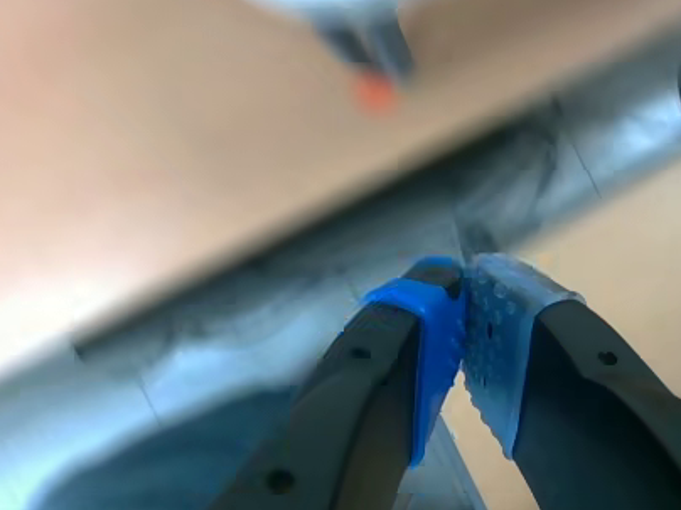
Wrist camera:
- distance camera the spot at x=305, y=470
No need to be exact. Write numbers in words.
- seventy-one millimetres
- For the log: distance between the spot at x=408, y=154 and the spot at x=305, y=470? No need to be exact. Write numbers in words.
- three hundred eighty-two millimetres
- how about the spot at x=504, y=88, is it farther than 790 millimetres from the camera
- no
